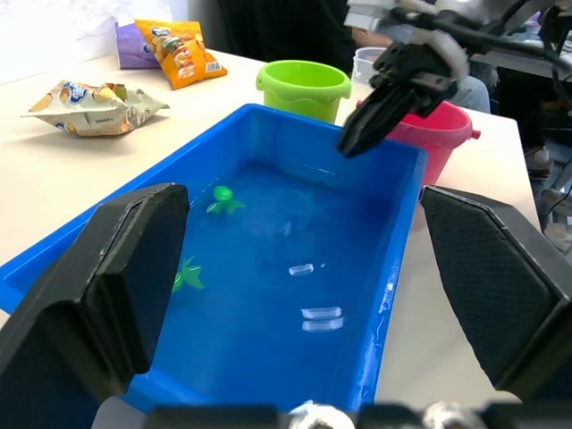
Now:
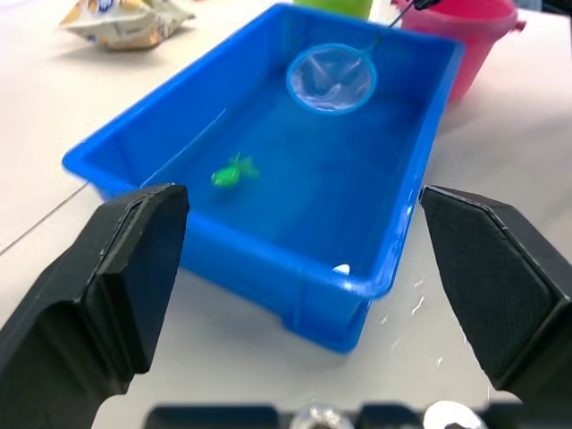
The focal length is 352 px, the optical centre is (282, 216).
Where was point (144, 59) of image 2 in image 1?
[113, 146]
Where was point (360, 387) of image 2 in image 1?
out of view
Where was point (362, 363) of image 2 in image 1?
out of view
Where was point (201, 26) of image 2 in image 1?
[174, 115]
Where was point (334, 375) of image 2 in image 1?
out of view
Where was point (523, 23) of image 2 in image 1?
[478, 133]
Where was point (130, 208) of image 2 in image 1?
on the gripper
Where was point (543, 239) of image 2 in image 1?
on the gripper
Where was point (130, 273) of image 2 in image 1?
on the gripper
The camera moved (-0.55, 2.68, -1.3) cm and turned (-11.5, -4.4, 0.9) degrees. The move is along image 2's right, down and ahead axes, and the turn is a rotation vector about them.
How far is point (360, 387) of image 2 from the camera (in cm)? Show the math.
In image 1: out of view, so can't triangulate
Estimated depth ≈ 18.1 cm
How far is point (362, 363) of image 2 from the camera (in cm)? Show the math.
In image 1: out of view, so can't triangulate
Estimated depth ≈ 19.0 cm
